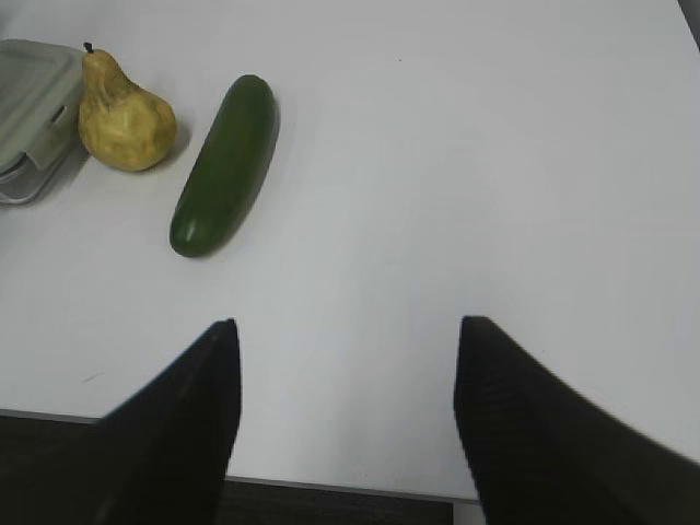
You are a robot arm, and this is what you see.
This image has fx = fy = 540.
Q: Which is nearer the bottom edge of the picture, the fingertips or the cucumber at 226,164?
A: The fingertips
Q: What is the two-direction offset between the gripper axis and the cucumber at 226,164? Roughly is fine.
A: Left 9 cm / down 4 cm
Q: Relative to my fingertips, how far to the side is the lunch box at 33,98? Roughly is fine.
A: Left 23 cm
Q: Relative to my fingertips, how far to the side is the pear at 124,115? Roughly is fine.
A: Left 16 cm
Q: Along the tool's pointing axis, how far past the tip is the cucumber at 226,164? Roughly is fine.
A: 30 cm
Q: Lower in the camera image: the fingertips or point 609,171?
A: The fingertips
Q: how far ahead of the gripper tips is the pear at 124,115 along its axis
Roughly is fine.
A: 32 cm
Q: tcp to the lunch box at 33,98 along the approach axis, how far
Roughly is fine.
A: 33 cm
